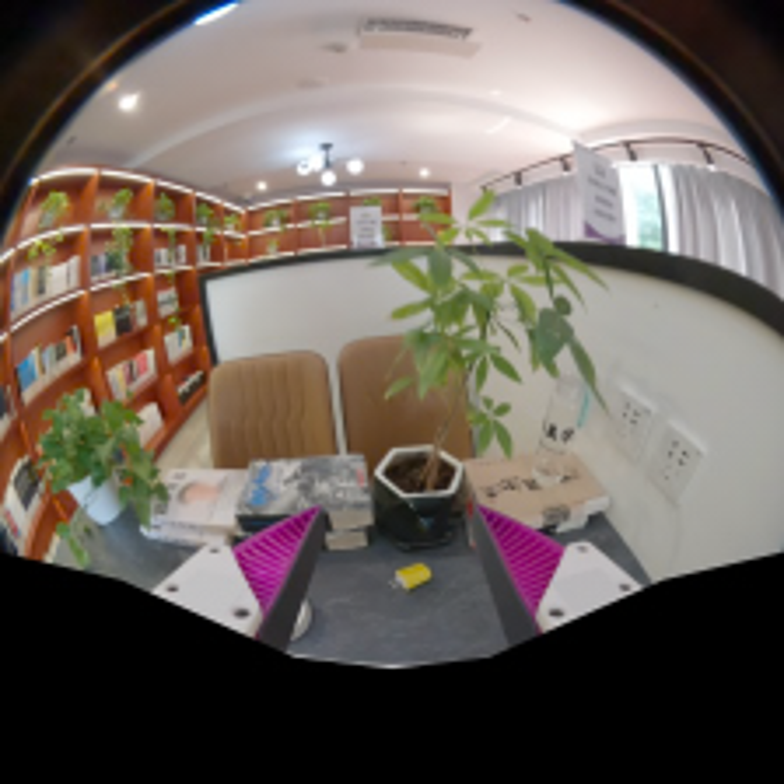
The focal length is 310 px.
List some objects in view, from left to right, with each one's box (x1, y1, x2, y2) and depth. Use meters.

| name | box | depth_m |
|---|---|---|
| stack of books | [164, 326, 192, 364] | 2.459 |
| brown leather chair | [206, 350, 336, 469] | 0.891 |
| brown leather chair | [340, 336, 472, 472] | 0.970 |
| white hanging sign | [350, 206, 385, 248] | 1.286 |
| small yellow object | [396, 564, 430, 592] | 0.358 |
| brown cardboard box | [462, 455, 609, 532] | 0.457 |
| clear plastic bottle | [532, 374, 584, 486] | 0.393 |
| white hanging sign | [574, 144, 626, 245] | 0.364 |
| white wall socket | [612, 388, 654, 462] | 0.357 |

